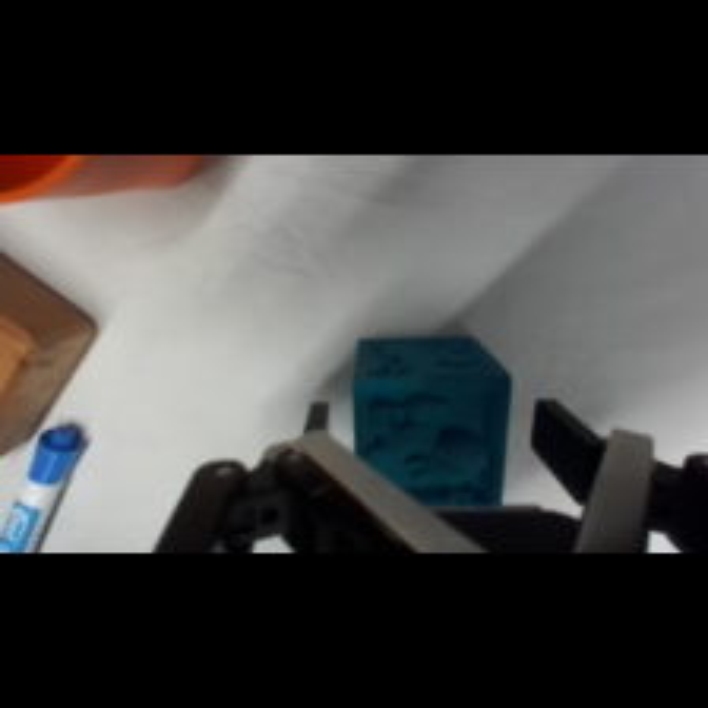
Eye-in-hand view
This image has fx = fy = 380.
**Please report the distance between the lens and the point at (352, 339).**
About 7.0 inches.

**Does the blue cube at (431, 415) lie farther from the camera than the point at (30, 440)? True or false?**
False.

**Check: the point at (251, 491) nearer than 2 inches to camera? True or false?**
False.

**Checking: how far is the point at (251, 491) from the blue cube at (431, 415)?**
About 2.6 inches.

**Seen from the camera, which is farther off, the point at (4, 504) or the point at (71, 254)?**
The point at (4, 504).

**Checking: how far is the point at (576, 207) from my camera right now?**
About 6.3 inches.

